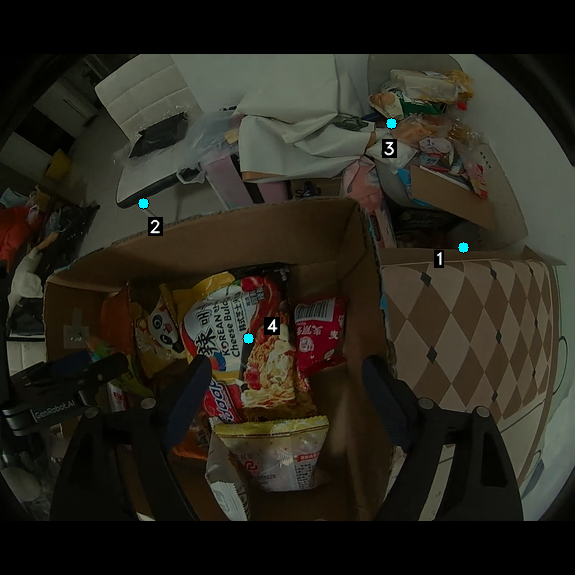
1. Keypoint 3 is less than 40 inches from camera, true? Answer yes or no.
yes
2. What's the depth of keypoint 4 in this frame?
6.5 inches
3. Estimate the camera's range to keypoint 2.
41.2 inches
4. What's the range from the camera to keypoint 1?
23.2 inches
